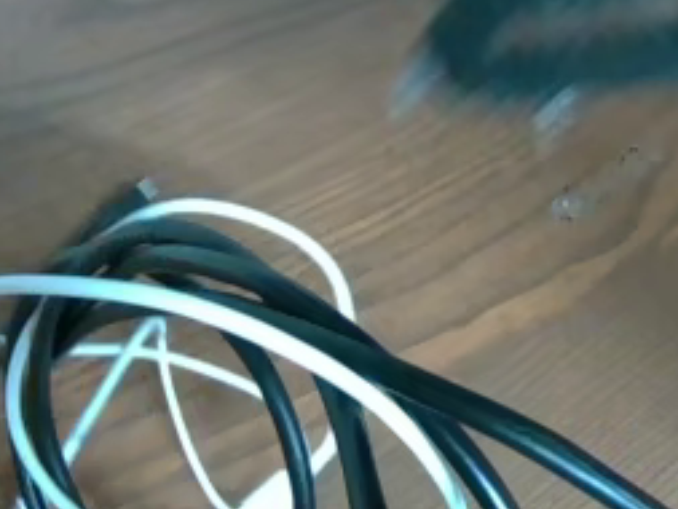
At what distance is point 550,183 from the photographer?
1.468 ft

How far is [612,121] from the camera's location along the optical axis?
1.554 ft

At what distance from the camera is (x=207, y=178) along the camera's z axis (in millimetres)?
405

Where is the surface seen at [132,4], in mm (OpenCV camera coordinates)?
(-99, -121, 435)

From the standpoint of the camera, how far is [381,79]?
45.1cm

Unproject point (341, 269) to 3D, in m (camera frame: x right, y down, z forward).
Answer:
(0.002, 0.007, 0.400)

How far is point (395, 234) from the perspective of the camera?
41.4 centimetres

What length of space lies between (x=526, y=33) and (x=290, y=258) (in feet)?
0.829

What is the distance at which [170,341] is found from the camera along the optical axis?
367 mm

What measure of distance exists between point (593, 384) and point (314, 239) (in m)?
0.148

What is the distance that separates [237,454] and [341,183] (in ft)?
0.456

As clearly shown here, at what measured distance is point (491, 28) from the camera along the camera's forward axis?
15.5cm

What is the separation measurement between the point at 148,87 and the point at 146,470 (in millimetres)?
180

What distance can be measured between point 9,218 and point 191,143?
0.087 m

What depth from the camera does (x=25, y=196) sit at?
1.251 ft

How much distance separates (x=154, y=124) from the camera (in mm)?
411

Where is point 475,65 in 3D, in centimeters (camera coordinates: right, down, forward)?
(2.5, -3.4, 15.8)

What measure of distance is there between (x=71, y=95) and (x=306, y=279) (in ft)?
0.449
